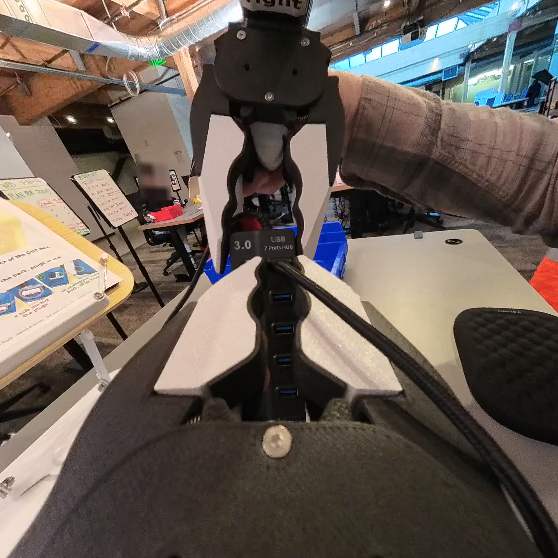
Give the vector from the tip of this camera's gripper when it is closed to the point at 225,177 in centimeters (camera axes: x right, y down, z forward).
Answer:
(-3.5, -5.5, 0.8)

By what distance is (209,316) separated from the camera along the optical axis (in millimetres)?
86

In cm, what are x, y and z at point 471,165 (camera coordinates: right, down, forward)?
(18.4, -10.8, 22.4)

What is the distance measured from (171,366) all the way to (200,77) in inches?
237.93

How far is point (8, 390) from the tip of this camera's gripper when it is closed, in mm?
2729

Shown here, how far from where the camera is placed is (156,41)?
3290mm

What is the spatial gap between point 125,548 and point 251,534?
20 mm

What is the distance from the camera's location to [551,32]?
4386 mm

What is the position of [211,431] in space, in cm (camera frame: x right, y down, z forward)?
(-1.5, 3.3, 5.1)

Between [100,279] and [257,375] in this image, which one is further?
[100,279]

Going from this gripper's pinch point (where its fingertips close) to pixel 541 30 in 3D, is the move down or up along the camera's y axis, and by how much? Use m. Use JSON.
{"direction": "up", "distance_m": 4.691}

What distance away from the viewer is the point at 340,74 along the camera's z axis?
20.4cm

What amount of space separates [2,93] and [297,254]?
24.449 ft

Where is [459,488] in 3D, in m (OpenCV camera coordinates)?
(0.034, 0.039, 0.044)

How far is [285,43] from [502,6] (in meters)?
7.795

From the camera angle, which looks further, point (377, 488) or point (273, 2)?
point (273, 2)

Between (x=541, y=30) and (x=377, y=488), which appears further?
(x=541, y=30)

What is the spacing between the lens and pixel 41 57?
358.4 centimetres

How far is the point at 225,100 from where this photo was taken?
151 mm

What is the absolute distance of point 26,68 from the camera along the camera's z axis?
3194mm

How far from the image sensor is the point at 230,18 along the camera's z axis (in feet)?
9.734

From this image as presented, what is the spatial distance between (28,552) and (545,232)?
0.396 metres

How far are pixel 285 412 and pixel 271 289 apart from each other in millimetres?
80

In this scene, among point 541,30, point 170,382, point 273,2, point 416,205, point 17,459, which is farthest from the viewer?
point 541,30

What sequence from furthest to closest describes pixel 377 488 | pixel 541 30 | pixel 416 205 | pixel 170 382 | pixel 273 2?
pixel 541 30, pixel 416 205, pixel 273 2, pixel 170 382, pixel 377 488

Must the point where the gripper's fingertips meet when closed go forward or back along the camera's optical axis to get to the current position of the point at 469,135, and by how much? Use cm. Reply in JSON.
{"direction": "forward", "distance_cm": 7.5}

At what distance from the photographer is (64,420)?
1.176 ft
